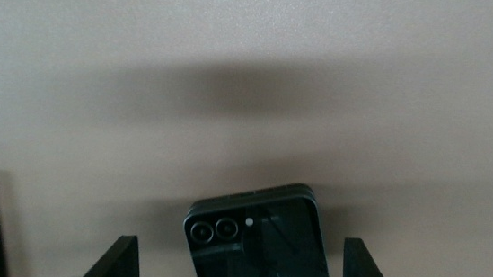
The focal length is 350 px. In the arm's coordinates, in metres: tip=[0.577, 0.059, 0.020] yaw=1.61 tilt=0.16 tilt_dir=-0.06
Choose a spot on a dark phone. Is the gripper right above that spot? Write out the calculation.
Dark phone: pixel (261, 258)
Going straight down, the gripper lands at: (244, 227)
Gap right in the picture ≈ 0.008 m
Gap up in the picture ≈ -0.017 m
Picture right, in the arm's axes = (cos(yaw), sin(yaw)) = (cos(1.61), sin(1.61)) = (-0.039, 0.999)
Picture up, in the arm's axes = (-sin(yaw), cos(yaw)) = (-0.999, -0.039)
Move = gap right × picture right + gap up × picture up = 0.008 × (-0.039, 0.999) + (-0.017) × (-0.999, -0.039) = (0.017, 0.009) m
Target = tip + move = (0.577, 0.059) + (0.017, 0.009) = (0.594, 0.068) m
Length of the move = √(0.017² + 0.009²) = 0.019 m
Lined up (within 0.02 m)? 0.019 < 0.02, so yes
